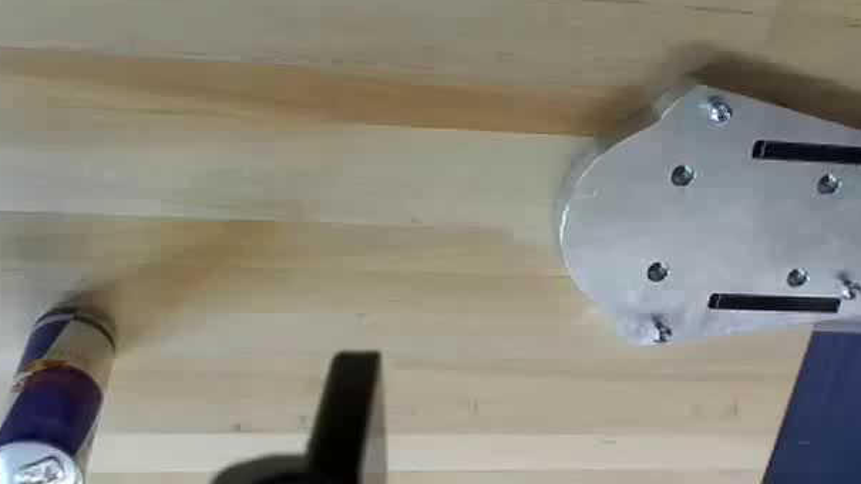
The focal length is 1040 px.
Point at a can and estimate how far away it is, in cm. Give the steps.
Location: (36, 454)
Opposite edges: (10, 398), (96, 424)
Apparent size = √((96 - 10)² + (424 - 398)²) = 90 px
True size ≈ 4.7 cm
Distance = focal length · true size / apparent size = 1040 · 4.7 / 90 = 54.3 cm
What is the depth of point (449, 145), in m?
0.623
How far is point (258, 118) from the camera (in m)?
0.596
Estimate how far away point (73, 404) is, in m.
0.576
